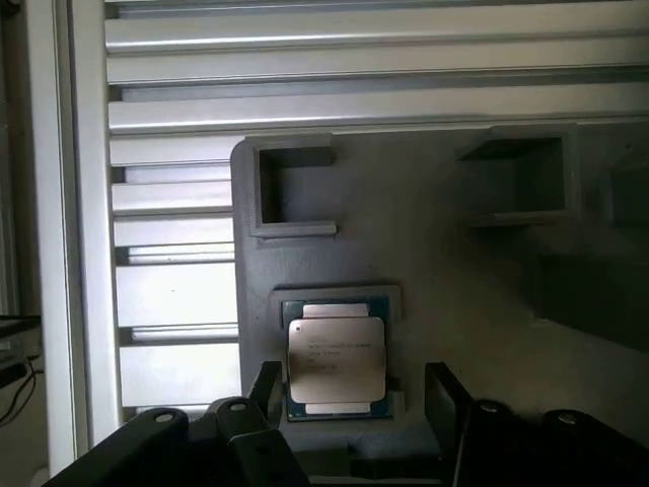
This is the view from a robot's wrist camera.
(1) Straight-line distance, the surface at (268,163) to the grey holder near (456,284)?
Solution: 10.1 centimetres
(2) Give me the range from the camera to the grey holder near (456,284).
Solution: 18.5 centimetres
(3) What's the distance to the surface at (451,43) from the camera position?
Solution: 19.0 centimetres
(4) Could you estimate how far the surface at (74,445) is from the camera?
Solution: 19.0 centimetres
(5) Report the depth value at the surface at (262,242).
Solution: 18.3 centimetres
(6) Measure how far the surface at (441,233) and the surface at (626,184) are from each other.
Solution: 8.2 centimetres
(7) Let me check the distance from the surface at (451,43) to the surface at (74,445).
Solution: 26.5 centimetres
